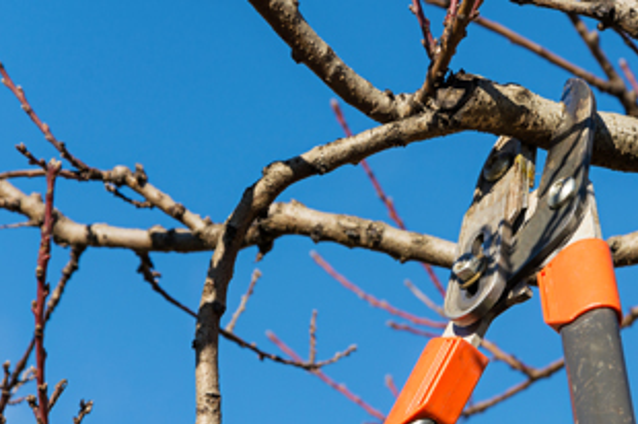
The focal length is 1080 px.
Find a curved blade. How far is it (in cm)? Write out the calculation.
Pixel: (558, 184)
Edges: (527, 276), (589, 89)
Span in the image = sqrt((589 - 527)^2 + (276 - 89)^2) = 197 px
Real span ≈ 11.5 cm
Depth = focal length * real span / span in the image = 1080 * 11.5 / 197 = 63.0 cm
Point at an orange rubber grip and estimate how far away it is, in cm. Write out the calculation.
Pixel: (579, 283)
Edges: (546, 322), (608, 245)
Span in the image = sqrt((608 - 546)^2 + (322 - 245)^2) = 99 px
Real span ≈ 5.4 cm
Depth = focal length * real span / span in the image = 1080 * 5.4 / 99 = 58.9 cm
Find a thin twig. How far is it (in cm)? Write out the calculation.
Pixel: (229, 334)
Edges: (136, 270), (332, 363)
Span in the image = sqrt((332 - 136)^2 + (363 - 270)^2) = 217 px
Real span ≈ 17.5 cm
Depth = focal length * real span / span in the image = 1080 * 17.5 / 217 = 87.1 cm
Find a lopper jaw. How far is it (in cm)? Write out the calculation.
Pixel: (521, 215)
Edges: (457, 326), (591, 91)
Span in the image = sqrt((591 - 457)^2 + (326 - 91)^2) = 271 px
Real span ≈ 16.0 cm
Depth = focal length * real span / span in the image = 1080 * 16.0 / 271 = 63.8 cm
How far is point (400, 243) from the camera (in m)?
0.893
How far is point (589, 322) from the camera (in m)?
0.577
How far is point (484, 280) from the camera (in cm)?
63.1
